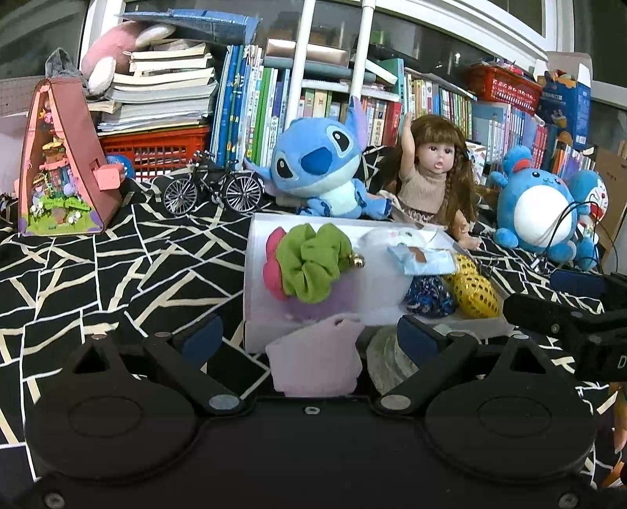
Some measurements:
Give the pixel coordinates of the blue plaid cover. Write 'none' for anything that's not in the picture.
none
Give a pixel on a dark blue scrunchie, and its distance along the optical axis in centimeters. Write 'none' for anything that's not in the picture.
[427, 300], 28 centimeters
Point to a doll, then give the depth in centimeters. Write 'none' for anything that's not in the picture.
[431, 176], 48 centimeters
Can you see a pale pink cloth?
yes
